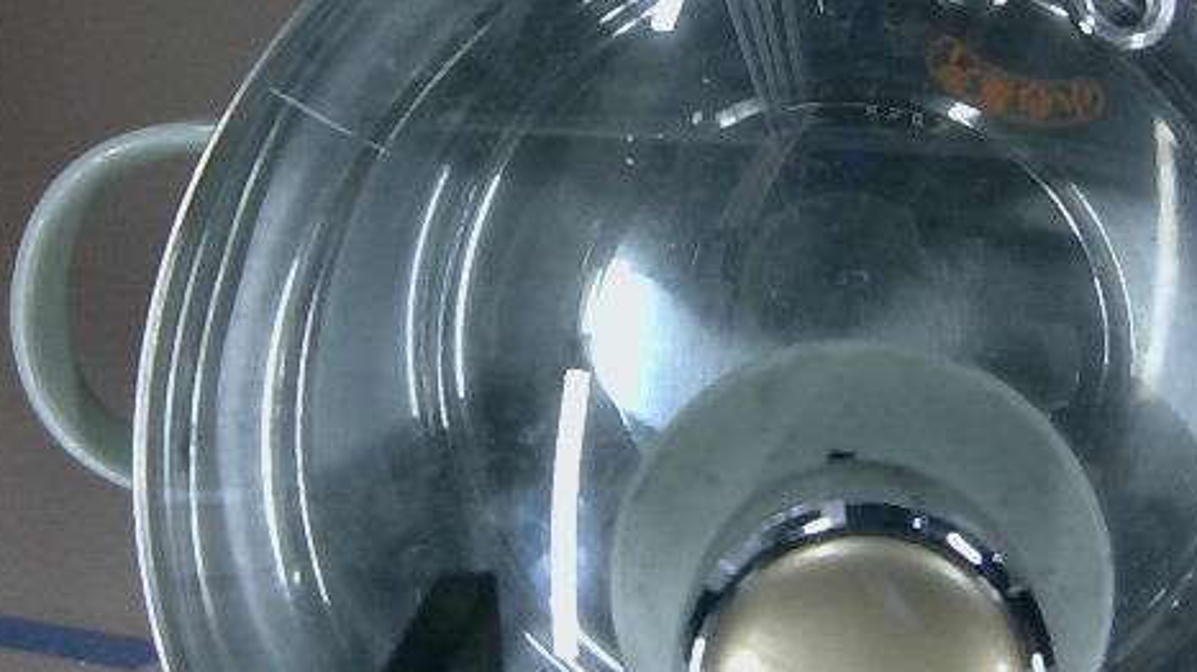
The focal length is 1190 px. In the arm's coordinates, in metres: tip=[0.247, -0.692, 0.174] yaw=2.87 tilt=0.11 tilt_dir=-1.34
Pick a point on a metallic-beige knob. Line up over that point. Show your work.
Metallic-beige knob: pixel (859, 655)
Where the gripper would land: (854, 591)
Error right in the picture ≈ 0.001 m
Error up in the picture ≈ 0.003 m
Picture right, in the arm's axes = (cos(yaw), sin(yaw)) = (cos(2.87), sin(2.87)) = (-0.963, 0.268)
Picture up, in the arm's axes = (-sin(yaw), cos(yaw)) = (-0.268, -0.963)
Move = error right × picture right + error up × picture up = 0.001 × (-0.963, 0.268) + 0.003 × (-0.268, -0.963) = (-0.002, -0.003) m
Goal = tip + move = (0.247, -0.692) + (-0.002, -0.003) = (0.245, -0.695) m
Distance to move = √((-0.002)² + (-0.003)²) = 0.004 m
Lined up to begin with (within 0.02 m)? 0.004 < 0.02, so yes
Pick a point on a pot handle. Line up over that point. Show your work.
Pot handle: pixel (75, 416)
Where the gripper would land: (854, 591)
Error right in the picture ≈ -0.134 m
Error up in the picture ≈ 0.016 m
Picture right, in the arm's axes = (cos(yaw), sin(yaw)) = (cos(2.87), sin(2.87)) = (-0.963, 0.268)
Picture up, in the arm's axes = (-sin(yaw), cos(yaw)) = (-0.268, -0.963)
Move = error right × picture right + error up × picture up = -0.134 × (-0.963, 0.268) + 0.016 × (-0.268, -0.963) = (0.125, -0.051) m
Goal = tip + move = (0.247, -0.692) + (0.125, -0.051) = (0.372, -0.743) m
Distance to move = √(0.125² + (-0.051)²) = 0.135 m
Lined up to begin with (within 0.02 m)? 0.135 ≥ 0.02, so no
